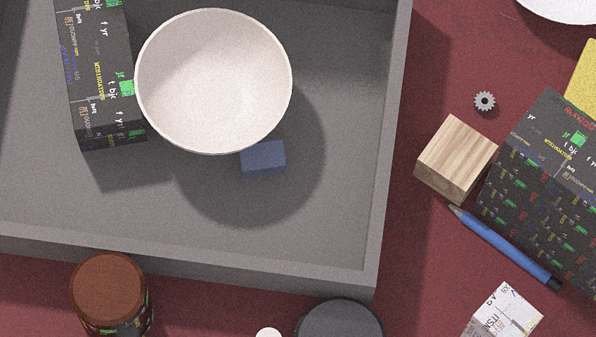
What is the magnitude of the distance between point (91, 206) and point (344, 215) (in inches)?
9.38

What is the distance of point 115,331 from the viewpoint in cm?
153.5

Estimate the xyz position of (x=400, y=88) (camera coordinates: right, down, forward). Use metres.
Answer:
(0.094, -0.074, 1.621)

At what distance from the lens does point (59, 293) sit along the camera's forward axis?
163.8 centimetres

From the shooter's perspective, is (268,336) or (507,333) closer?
(507,333)

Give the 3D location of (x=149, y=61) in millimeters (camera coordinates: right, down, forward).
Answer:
(-138, -99, 1636)

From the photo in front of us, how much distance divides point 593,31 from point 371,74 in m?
0.222

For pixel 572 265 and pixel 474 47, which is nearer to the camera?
pixel 572 265

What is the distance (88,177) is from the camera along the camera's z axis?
166.6 centimetres

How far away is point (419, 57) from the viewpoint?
1.709 meters

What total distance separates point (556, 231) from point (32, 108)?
20.09 inches

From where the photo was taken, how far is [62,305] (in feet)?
5.364

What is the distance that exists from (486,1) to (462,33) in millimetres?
41

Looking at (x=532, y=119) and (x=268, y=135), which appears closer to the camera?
(x=532, y=119)

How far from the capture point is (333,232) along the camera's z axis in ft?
5.434

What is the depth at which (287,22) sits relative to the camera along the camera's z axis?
1713mm

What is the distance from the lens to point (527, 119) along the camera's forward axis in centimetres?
146.1
